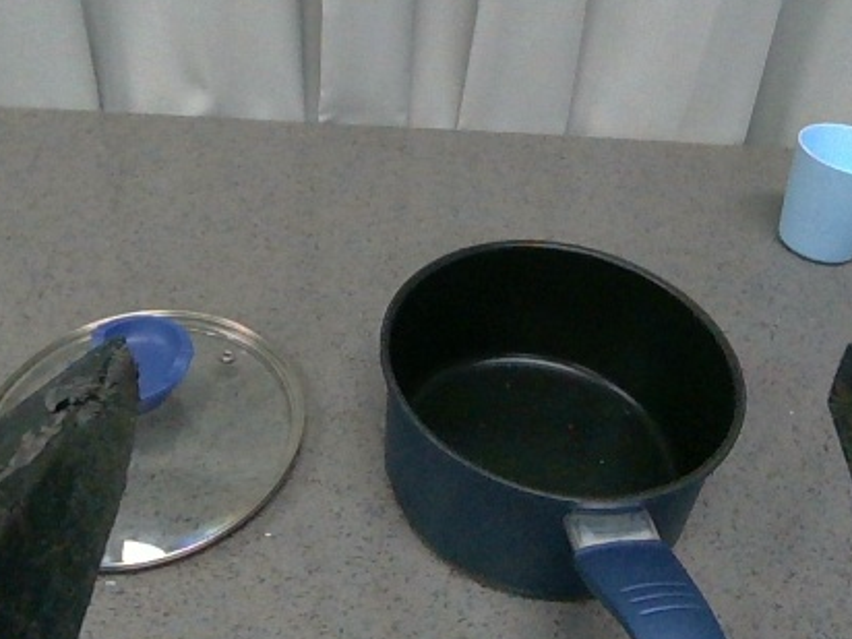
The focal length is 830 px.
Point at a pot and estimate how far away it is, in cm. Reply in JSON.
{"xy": [565, 400], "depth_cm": 46.4}
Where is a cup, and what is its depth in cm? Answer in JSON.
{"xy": [846, 172], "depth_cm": 55.7}
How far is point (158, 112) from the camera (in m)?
0.744
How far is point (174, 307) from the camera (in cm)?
52.1
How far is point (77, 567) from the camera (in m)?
0.084
